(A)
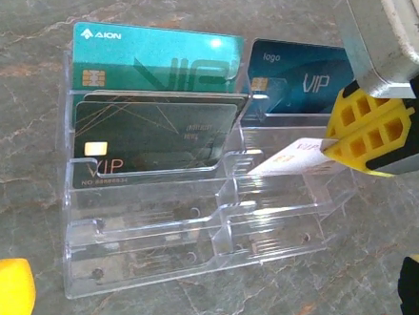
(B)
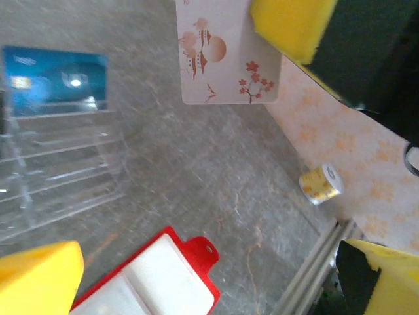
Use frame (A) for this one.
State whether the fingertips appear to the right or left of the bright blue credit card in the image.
Left.

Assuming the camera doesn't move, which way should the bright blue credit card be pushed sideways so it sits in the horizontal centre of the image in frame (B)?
Right.

